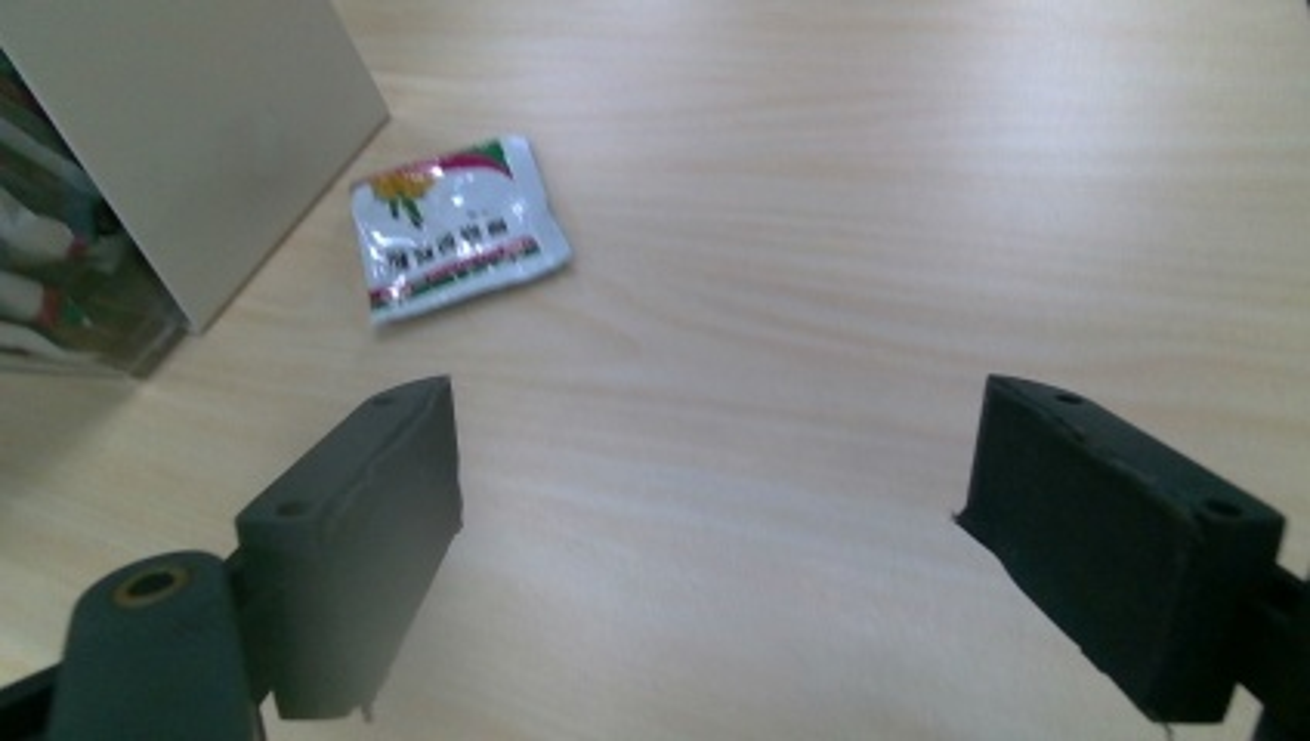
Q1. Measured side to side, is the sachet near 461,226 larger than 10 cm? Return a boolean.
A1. False

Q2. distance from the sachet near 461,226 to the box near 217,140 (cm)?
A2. They're about 8.6 cm apart.

